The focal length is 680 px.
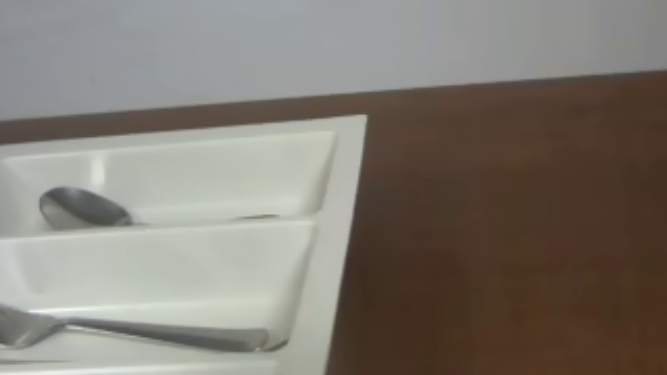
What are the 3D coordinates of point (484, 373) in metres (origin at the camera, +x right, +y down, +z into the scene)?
(0.072, 0.088, 0.316)

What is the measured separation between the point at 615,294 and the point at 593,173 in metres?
0.124

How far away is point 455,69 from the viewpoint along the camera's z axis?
0.604 meters

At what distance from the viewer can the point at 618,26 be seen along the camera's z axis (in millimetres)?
561

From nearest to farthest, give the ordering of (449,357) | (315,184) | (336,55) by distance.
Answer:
(449,357) < (315,184) < (336,55)

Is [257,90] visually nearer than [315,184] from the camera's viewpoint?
No

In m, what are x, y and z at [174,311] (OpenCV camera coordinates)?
(-0.089, 0.070, 0.393)

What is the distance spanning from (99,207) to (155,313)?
0.402ft

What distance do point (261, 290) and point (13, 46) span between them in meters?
0.421

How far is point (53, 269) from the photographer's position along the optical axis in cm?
40.1

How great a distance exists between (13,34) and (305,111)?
28.7 centimetres

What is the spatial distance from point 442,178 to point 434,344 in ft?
0.531

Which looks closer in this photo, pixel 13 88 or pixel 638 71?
pixel 638 71

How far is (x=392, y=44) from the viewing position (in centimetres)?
60.0

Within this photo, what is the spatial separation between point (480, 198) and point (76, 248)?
24.7cm

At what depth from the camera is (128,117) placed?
65.8cm

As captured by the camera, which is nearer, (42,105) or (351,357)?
(351,357)

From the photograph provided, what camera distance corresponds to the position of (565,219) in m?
0.407

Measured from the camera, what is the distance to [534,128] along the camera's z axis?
0.514 metres

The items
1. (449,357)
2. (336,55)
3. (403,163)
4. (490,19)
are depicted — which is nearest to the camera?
(449,357)

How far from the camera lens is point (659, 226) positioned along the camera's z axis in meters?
0.388

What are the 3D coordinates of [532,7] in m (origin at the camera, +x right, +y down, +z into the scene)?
(0.172, -0.155, 0.565)

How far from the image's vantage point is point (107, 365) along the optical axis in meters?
0.296
